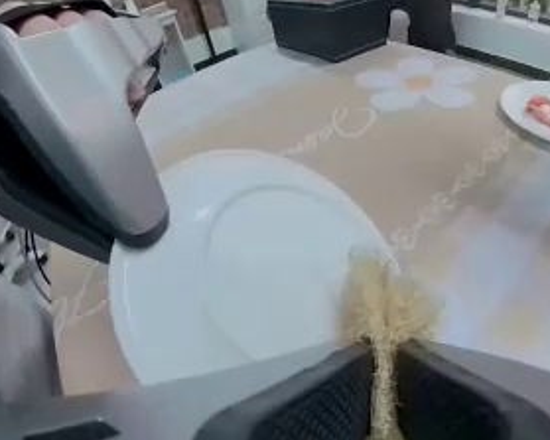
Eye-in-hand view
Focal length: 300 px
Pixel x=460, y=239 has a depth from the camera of 7.1 in.
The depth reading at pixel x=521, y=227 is 6.5 in.
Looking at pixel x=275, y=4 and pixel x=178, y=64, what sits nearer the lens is pixel x=275, y=4.
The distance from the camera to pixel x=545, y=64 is 54.9 in.
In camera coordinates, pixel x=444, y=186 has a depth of 8.5 in.
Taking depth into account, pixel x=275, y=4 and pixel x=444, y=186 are 19.4 in apart.
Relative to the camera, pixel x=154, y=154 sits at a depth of 15.7 in.
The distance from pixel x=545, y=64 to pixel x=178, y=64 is 127.9 in.
